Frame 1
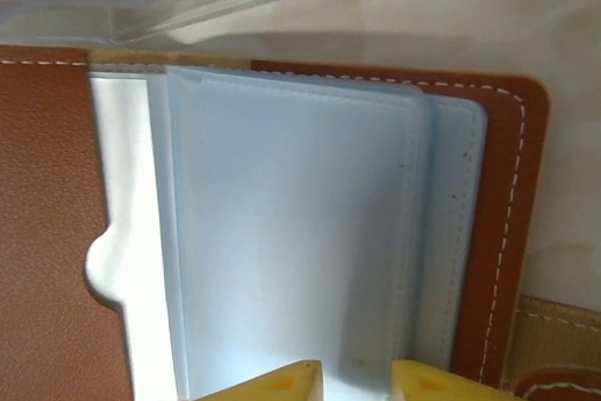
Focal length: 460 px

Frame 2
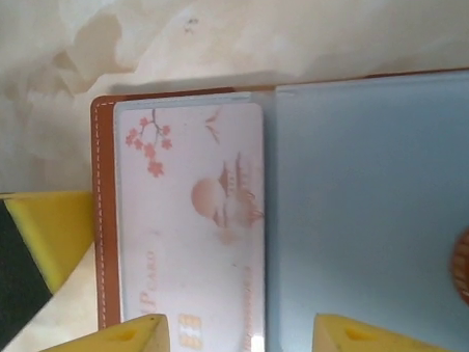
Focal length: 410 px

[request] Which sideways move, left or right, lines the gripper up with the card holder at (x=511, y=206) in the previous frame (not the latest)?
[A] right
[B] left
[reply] A
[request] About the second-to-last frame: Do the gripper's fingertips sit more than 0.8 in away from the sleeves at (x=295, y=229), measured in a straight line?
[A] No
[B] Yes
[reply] B
